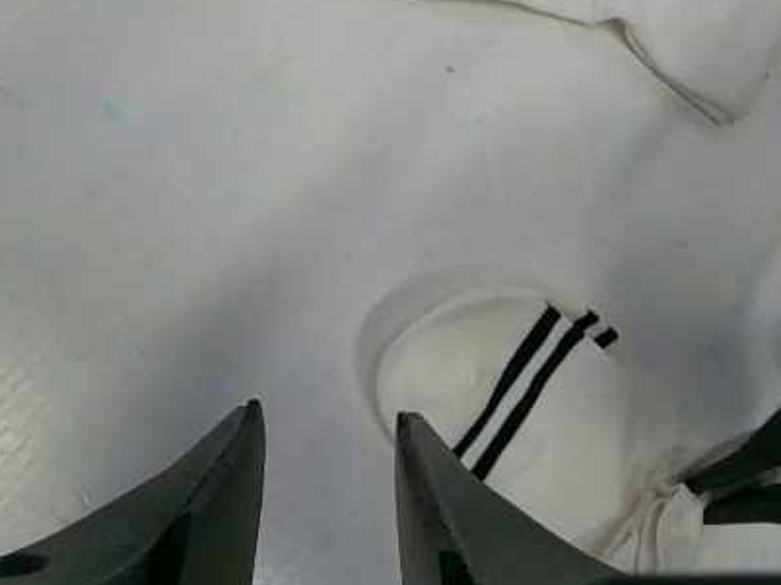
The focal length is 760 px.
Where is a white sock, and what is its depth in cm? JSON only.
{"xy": [513, 378], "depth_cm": 29.0}
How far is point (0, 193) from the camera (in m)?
0.237
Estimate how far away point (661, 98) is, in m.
0.331
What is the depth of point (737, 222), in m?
0.338
